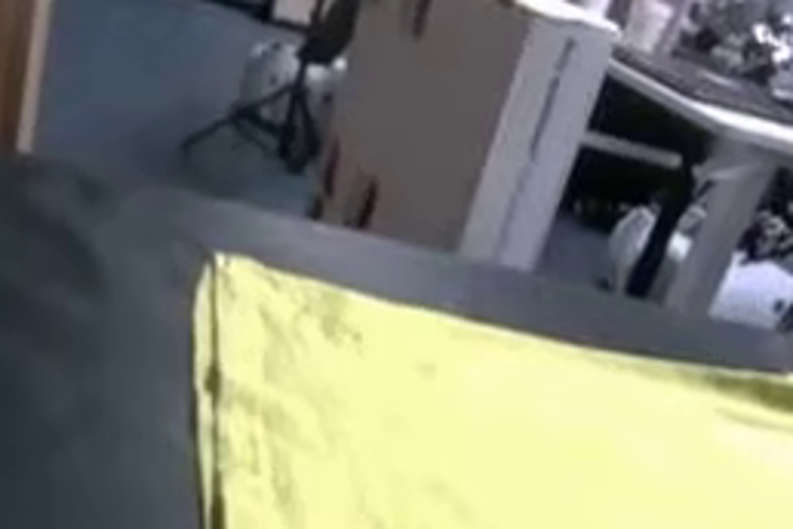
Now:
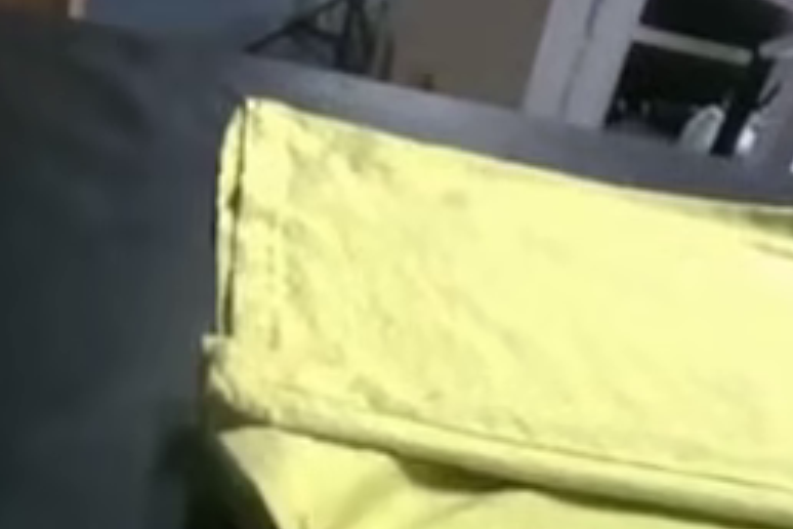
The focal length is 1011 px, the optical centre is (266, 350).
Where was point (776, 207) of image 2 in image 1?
[734, 371]
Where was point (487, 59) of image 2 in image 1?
[433, 174]
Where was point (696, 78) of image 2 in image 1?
[627, 182]
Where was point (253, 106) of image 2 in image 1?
[222, 263]
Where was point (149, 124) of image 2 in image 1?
[111, 281]
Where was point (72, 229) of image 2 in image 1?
[33, 412]
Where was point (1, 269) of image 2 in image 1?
out of view
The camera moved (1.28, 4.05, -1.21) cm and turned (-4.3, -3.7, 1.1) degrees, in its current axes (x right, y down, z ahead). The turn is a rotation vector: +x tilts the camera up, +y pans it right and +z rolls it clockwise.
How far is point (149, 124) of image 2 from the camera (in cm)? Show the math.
Same point in image 1: (111, 281)
Lens distortion: small
Corrected for the turn = (111, 281) rotated by (4.3, 3.7, -1.1) degrees = (174, 207)
Disparity in y = 207 - 124 = 83 px
Pixels from centre = 207 - 350 = -143 px
Depth = (focal length * move down - pixels from centre * move ahead) / disparity = (1011 * 4.05 - (-143) * (-1.21)) / 83 = (4094.55 - 173.03) / 83 = 3921.52 / 83 = 47.2 cm
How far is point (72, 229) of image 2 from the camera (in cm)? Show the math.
Same point in image 1: (33, 412)
Lens distortion: small
Corrected for the turn = (33, 412) rotated by (4.3, 3.7, -1.1) degrees = (102, 339)
Disparity in y = 339 - 229 = 110 px
Pixels from centre = 339 - 350 = -11 px
Depth = (focal length * move down - pixels from centre * move ahead) / disparity = (1011 * 4.05 - (-11) * (-1.21)) / 110 = (4094.55 - 13.31) / 110 = 4081.24 / 110 = 37.1 cm
